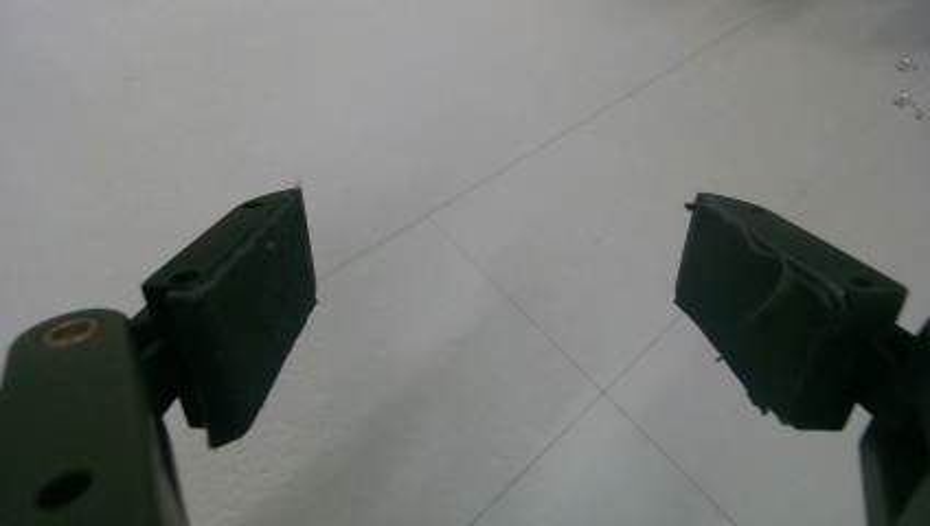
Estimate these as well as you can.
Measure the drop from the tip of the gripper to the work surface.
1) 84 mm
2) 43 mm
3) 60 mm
3)
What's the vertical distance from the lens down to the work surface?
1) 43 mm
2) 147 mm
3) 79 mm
2)
